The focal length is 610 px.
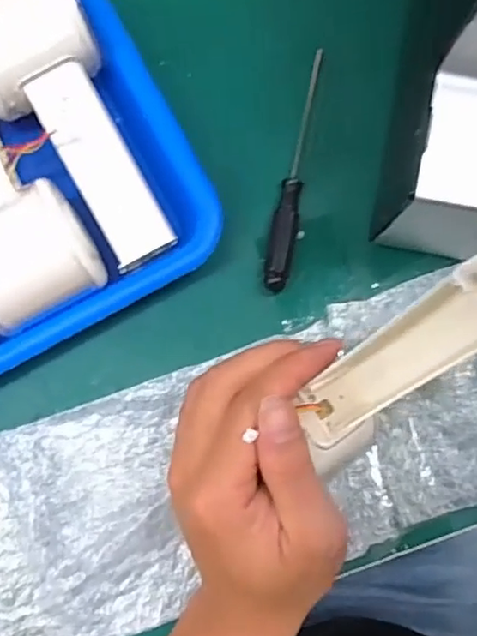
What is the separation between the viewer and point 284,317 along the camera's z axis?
33.8 centimetres

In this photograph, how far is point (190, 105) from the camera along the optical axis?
1.167 feet

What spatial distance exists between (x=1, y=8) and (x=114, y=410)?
0.654ft

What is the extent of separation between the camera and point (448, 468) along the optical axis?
0.322 metres

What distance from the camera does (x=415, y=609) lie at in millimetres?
438

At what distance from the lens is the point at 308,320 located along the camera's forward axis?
0.334m

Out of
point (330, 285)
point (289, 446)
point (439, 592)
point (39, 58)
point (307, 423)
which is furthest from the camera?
point (439, 592)

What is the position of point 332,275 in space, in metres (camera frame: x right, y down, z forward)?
(0.051, -0.022, 0.339)

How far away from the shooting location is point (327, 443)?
10.20 inches

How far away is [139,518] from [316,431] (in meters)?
0.114

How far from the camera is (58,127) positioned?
1.014 ft

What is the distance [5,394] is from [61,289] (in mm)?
75

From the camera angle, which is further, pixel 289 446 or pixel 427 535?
pixel 427 535

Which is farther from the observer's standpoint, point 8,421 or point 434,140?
point 8,421

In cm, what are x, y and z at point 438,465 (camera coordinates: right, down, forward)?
(10.7, 7.9, 32.3)

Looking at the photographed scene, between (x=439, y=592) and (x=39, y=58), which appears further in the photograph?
(x=439, y=592)

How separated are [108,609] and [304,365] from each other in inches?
6.74

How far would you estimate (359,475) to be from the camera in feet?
1.061

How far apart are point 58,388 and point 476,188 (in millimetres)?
228

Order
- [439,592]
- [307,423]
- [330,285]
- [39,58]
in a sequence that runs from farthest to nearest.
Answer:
[439,592]
[330,285]
[39,58]
[307,423]

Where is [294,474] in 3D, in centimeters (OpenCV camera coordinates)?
(2.2, 6.2, 23.7)

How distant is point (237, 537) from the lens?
0.781ft

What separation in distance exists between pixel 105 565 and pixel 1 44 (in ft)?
0.854
